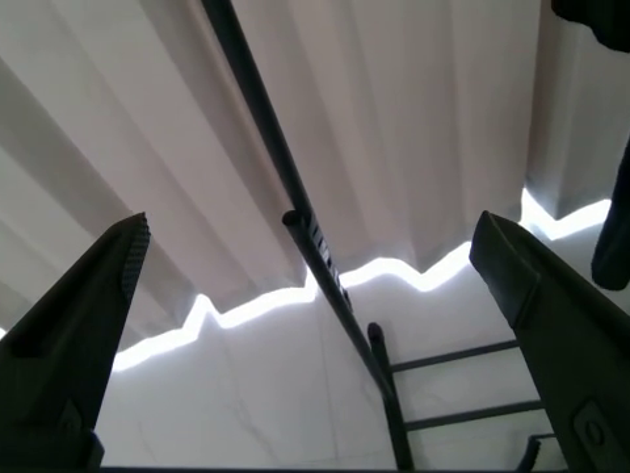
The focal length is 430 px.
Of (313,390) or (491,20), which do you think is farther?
(313,390)

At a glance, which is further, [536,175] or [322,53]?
[536,175]

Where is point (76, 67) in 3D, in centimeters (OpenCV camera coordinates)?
(-41.1, -29.2, 70.0)

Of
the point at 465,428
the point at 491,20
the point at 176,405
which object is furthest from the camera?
the point at 176,405

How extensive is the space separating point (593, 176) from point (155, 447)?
128.5cm

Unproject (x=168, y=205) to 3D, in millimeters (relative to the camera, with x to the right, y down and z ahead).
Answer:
(-342, -71, 972)

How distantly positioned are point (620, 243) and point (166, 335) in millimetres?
1131

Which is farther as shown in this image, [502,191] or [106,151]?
[502,191]

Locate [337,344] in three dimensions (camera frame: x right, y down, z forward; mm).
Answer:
(58, 287, 1137)

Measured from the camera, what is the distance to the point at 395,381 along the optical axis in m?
1.054

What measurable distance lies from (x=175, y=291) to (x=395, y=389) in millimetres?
647

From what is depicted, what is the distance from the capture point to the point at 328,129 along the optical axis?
0.891 m

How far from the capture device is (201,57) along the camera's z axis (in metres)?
0.733

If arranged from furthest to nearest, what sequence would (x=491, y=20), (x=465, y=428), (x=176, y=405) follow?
(x=176, y=405) → (x=465, y=428) → (x=491, y=20)

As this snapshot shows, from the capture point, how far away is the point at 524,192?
1.102 meters

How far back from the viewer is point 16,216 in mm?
909

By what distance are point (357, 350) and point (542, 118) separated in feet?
2.049

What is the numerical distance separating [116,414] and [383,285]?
2.771ft

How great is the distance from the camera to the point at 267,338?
3.923 ft

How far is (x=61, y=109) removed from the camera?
75.2 centimetres

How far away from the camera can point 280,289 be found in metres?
1.260

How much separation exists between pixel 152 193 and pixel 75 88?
0.911ft

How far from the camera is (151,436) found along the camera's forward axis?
3.638 feet
